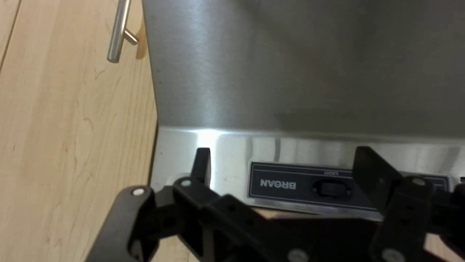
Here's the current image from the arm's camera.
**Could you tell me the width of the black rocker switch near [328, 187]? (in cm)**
1.4 cm.

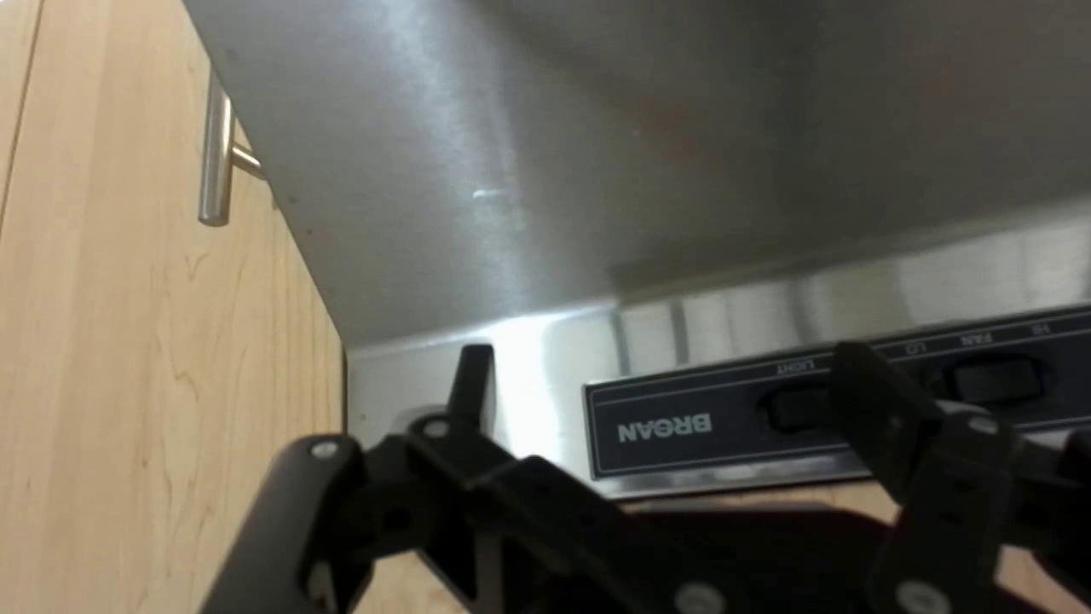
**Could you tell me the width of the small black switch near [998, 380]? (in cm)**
1.1 cm.

